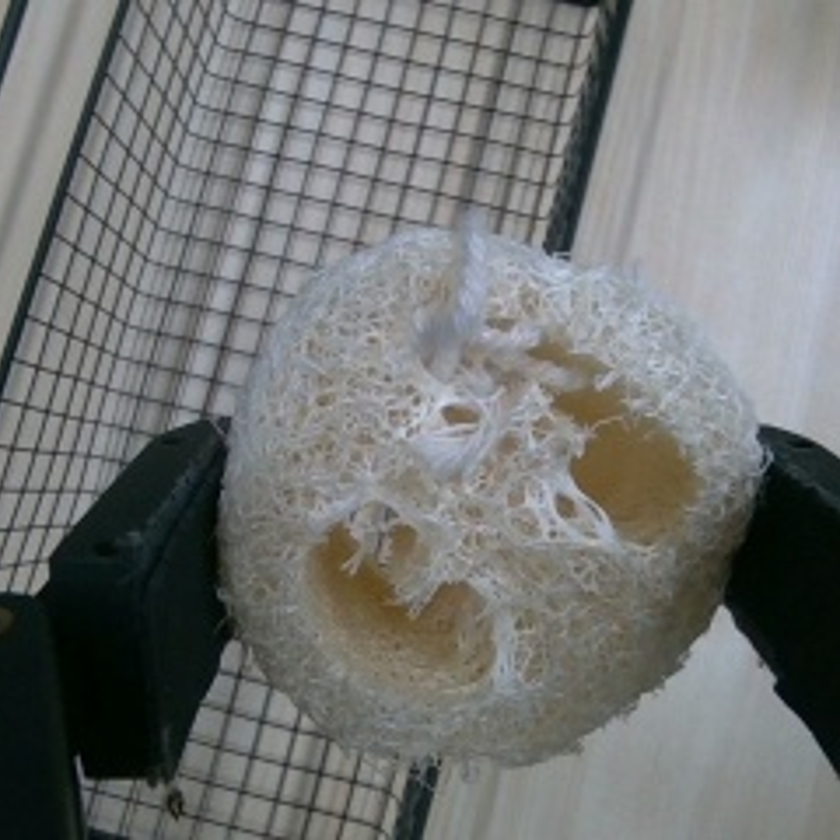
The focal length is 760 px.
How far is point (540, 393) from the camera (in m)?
0.079
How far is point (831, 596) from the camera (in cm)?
7.5
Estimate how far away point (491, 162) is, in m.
0.298
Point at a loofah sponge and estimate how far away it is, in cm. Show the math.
Position in the image: (495, 467)
Edge pixels: (403, 759), (554, 260)
Span in the image = √((554 − 403)² + (759 − 260)²) = 521 px
Real span ≈ 5.6 cm
Distance = focal length × real span / span in the image = 760 × 5.6 / 521 = 8.2 cm
